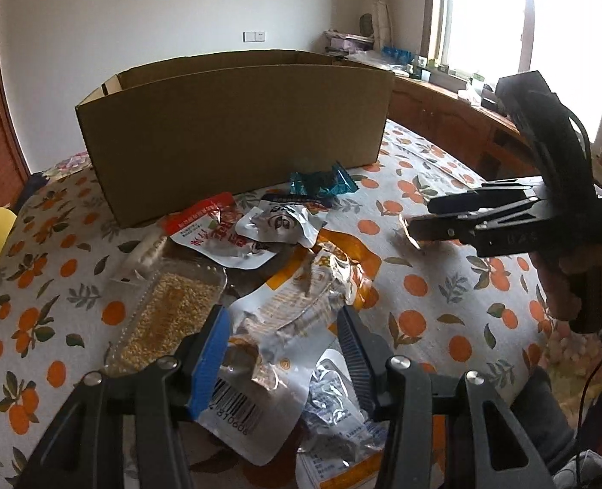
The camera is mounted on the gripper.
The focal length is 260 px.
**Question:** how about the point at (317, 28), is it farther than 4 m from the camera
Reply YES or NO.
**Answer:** NO.

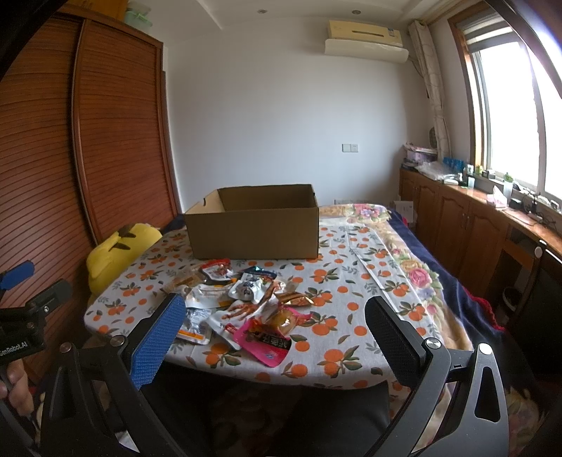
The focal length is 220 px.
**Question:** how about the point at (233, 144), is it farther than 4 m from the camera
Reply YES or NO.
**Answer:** NO.

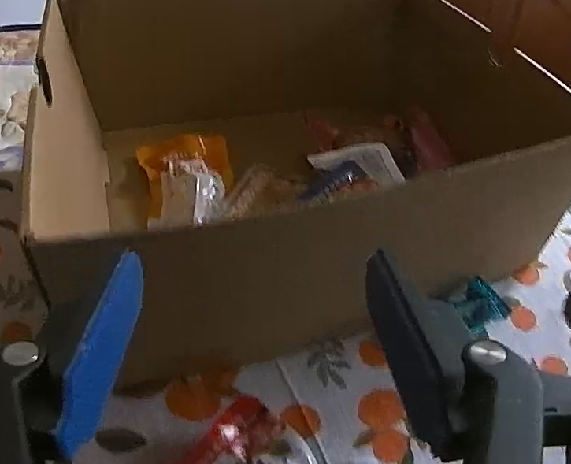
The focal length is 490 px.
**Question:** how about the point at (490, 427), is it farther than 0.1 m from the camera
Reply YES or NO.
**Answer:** NO.

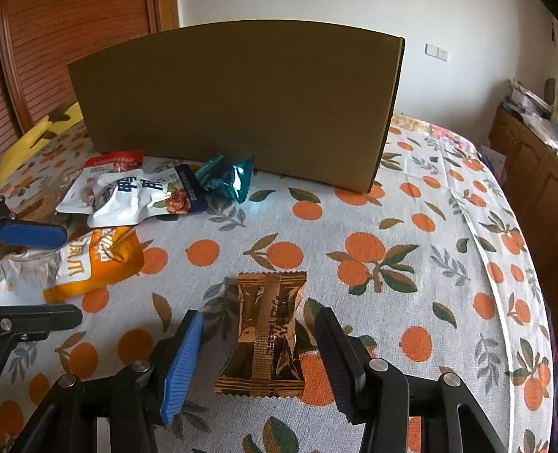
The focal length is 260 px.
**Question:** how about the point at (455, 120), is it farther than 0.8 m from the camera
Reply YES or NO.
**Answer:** YES.

